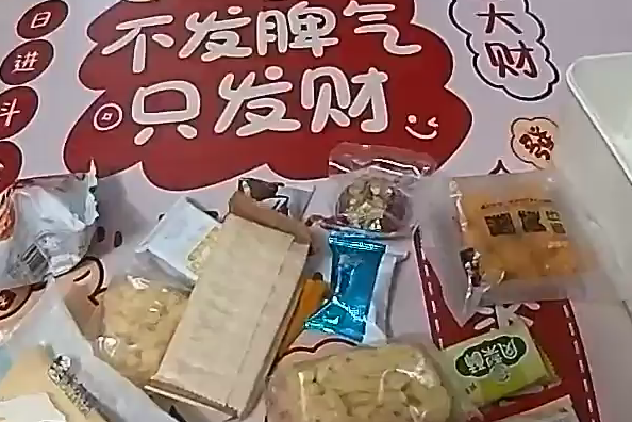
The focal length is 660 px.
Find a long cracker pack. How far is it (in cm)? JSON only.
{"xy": [232, 320], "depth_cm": 37.5}
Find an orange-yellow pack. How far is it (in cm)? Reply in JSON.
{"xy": [509, 240], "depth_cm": 39.7}
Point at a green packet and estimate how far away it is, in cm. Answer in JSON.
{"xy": [493, 368], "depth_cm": 37.9}
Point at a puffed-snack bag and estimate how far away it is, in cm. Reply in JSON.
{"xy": [360, 400], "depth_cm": 35.1}
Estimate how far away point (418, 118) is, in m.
0.513
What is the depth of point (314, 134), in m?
0.501
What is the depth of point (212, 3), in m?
0.596
